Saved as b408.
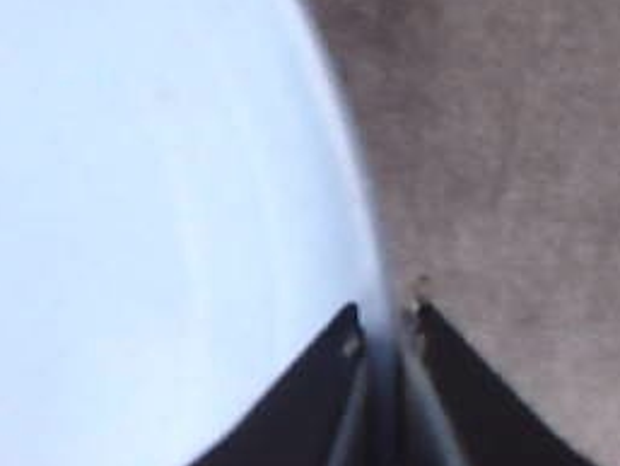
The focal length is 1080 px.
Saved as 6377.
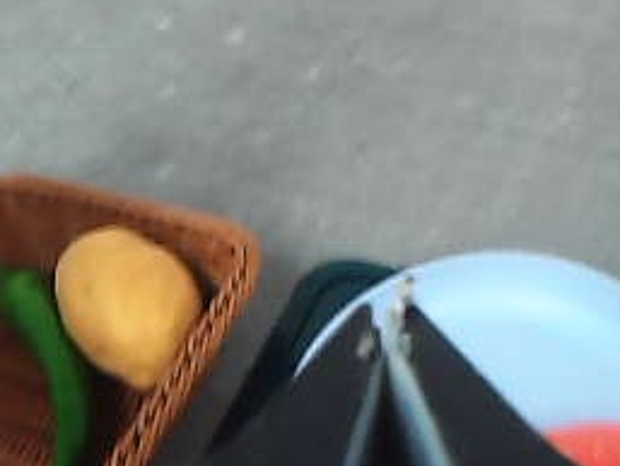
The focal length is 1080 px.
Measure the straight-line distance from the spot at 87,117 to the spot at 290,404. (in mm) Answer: 670
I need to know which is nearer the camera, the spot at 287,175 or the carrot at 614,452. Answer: carrot at 614,452
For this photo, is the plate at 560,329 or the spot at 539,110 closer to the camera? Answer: plate at 560,329
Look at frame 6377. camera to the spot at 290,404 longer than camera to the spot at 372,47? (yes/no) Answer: no
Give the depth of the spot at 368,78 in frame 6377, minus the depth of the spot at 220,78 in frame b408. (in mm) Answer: 564
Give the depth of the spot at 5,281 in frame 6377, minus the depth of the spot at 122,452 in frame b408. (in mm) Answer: 420
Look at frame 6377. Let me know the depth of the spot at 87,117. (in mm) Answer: 750
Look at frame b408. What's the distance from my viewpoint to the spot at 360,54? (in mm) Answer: 261
